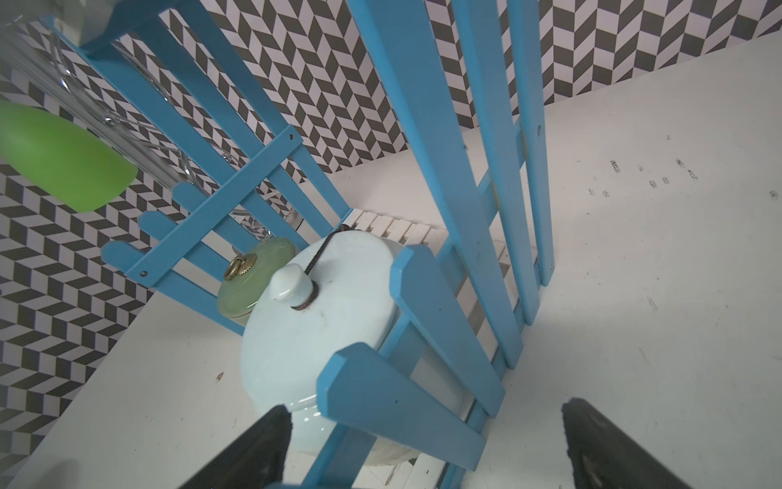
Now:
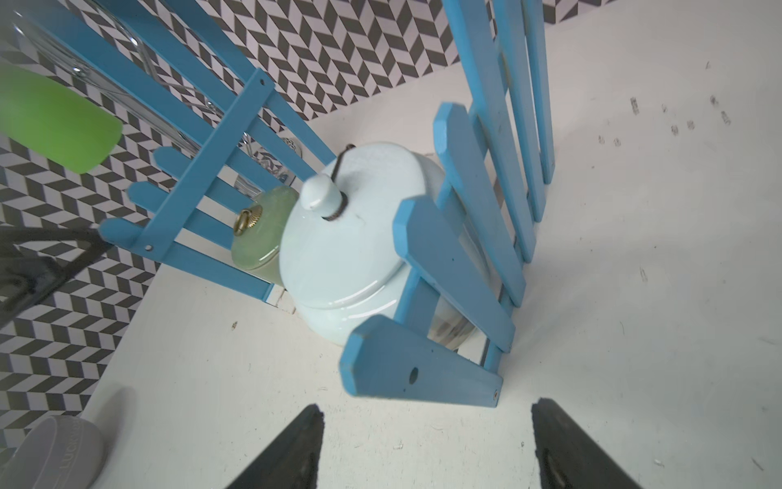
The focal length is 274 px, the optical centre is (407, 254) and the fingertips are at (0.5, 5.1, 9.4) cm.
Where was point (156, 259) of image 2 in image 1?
[148, 285]
